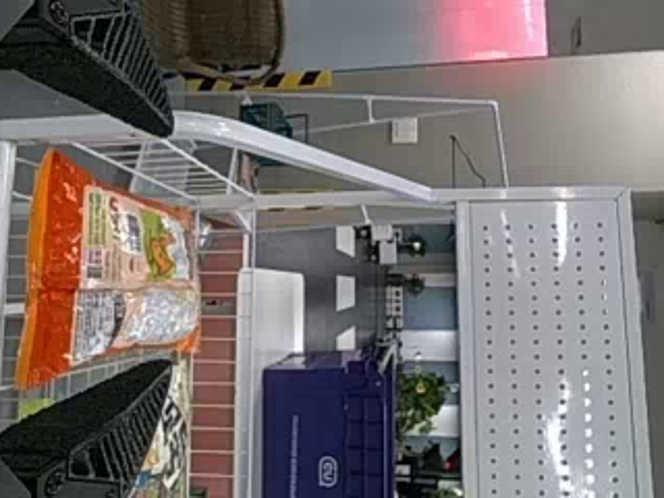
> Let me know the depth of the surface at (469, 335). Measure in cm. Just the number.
49.6
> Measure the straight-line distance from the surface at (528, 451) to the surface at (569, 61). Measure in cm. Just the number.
212.7
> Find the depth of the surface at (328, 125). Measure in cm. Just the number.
229.6
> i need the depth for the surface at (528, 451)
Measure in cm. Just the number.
47.4
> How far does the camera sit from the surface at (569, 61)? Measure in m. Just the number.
2.050
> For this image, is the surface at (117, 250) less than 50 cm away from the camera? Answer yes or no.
Yes.
